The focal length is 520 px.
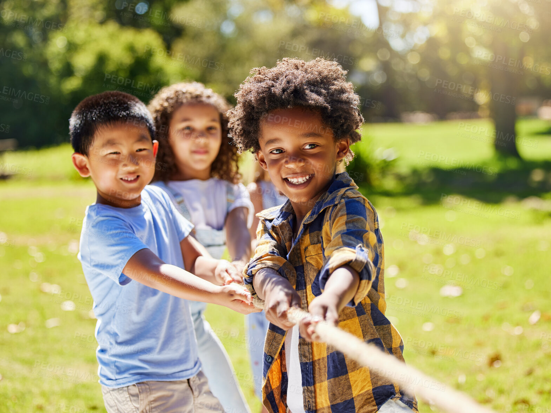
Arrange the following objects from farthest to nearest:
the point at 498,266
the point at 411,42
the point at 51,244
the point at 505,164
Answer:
the point at 411,42, the point at 505,164, the point at 51,244, the point at 498,266

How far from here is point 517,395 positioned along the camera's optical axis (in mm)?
3594

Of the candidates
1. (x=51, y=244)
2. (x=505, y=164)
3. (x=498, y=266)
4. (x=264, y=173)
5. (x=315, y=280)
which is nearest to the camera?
(x=315, y=280)

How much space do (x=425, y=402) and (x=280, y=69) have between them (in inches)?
106

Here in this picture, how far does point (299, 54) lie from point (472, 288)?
22128mm

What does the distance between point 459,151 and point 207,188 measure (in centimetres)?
1422

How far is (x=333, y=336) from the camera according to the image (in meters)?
1.25

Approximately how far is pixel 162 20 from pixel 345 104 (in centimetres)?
3131

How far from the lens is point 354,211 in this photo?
1671 mm

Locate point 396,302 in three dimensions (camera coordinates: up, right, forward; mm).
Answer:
(-1022, 1291, 5536)

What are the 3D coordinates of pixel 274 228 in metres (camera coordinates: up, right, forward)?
(-0.08, 0.00, 1.95)

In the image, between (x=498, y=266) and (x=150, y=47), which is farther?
(x=150, y=47)

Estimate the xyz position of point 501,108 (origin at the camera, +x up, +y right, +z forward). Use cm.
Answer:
(286, 662, 1522)

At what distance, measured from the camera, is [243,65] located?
29229 mm

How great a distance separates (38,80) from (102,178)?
27753mm

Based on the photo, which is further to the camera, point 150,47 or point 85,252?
point 150,47

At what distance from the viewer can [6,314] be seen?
5.43 m

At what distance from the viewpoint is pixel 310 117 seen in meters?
1.79

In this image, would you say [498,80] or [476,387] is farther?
[498,80]

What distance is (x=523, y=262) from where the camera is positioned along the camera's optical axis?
6.50 m

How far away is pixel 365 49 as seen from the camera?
102ft

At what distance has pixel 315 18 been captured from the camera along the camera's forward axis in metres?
15.7

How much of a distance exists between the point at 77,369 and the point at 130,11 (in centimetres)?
3356
